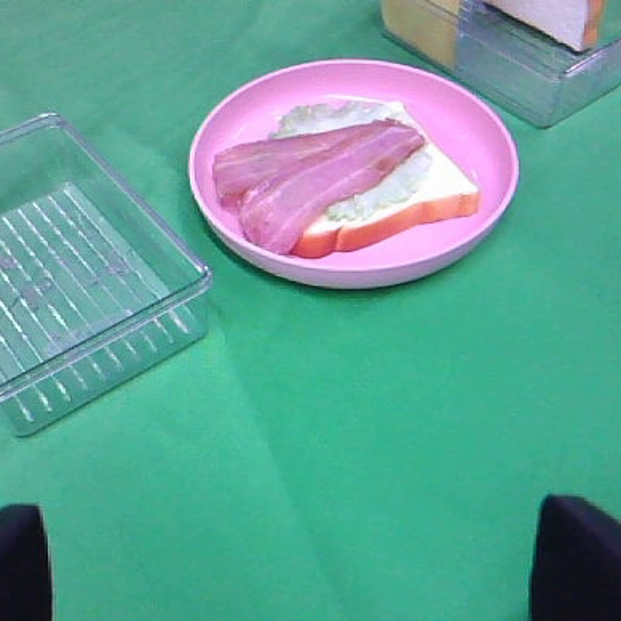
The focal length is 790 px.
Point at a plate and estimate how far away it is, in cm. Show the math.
Pixel: (462, 126)
Edges: (189, 174), (518, 174)
Size in pixels = 518 − 189 = 329 px
Actual size ≈ 20.8 cm
Distance = focal length × actual size / size in pixels = 790 × 20.8 / 329 = 49.9 cm
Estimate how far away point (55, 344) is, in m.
0.461
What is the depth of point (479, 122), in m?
0.536
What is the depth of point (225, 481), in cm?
40.2
